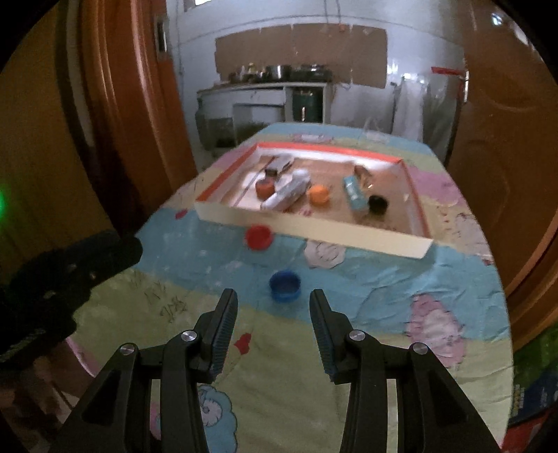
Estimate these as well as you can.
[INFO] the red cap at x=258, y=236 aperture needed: 33 millimetres.
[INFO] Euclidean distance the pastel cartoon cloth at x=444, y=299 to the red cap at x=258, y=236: 227 millimetres.
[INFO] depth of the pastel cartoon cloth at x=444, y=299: 172 millimetres.
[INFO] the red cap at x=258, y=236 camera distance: 250 millimetres.
